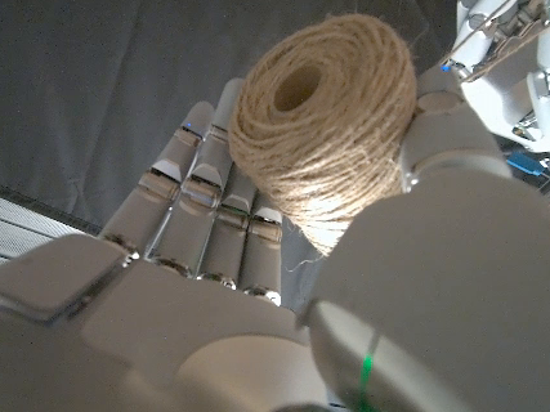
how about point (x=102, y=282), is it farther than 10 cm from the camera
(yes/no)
No
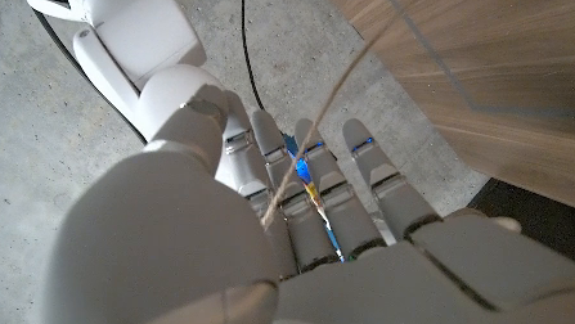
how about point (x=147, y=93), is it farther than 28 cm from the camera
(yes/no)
No
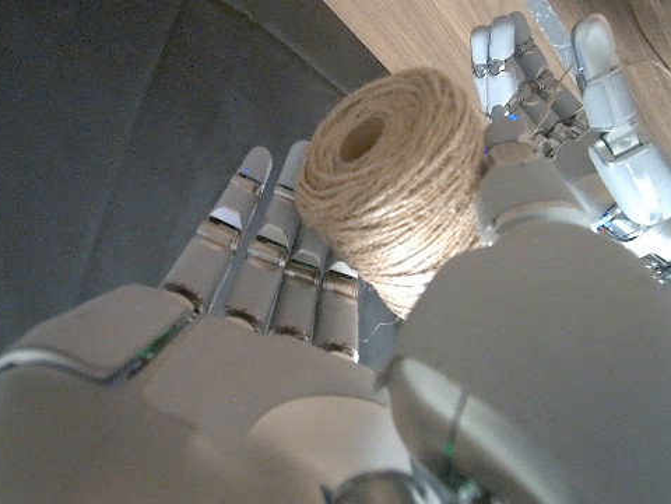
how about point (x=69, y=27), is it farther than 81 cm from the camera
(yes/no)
No
